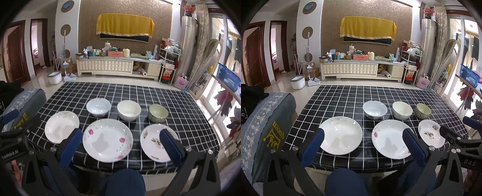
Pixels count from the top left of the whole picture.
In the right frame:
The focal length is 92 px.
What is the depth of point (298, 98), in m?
1.239
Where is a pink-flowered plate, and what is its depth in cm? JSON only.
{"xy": [389, 139], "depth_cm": 34.2}
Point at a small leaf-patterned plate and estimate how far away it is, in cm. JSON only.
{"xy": [431, 133], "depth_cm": 34.9}
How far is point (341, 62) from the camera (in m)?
1.601
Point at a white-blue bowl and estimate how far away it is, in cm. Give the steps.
Position in the image: (374, 109)
Edges: (363, 110), (387, 110)
Span in the image = 387 − 363 = 24 px
Actual span ≈ 11.4 cm
Depth = focal length × actual span ÷ span in the image = 92 × 11.4 ÷ 24 = 43.7 cm
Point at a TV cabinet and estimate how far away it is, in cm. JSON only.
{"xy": [361, 71], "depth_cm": 174.6}
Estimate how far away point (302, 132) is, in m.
0.333
